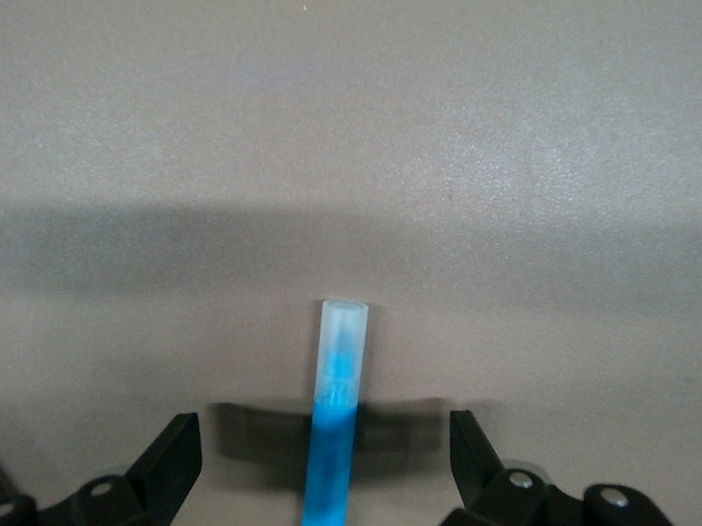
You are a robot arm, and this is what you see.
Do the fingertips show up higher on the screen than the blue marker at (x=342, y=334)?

No.

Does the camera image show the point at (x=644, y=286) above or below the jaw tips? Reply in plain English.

In the camera image, the point at (x=644, y=286) is above the jaw tips.

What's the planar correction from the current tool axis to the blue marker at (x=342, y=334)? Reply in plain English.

Needs 0.7 cm to the right and 3.8 cm up to point at the blue marker.

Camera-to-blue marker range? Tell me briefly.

Around 14.3 cm.

